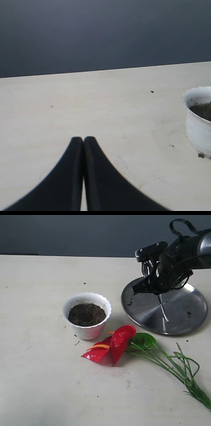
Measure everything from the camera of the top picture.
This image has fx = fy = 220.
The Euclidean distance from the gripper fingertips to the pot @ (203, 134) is 30.6 centimeters.
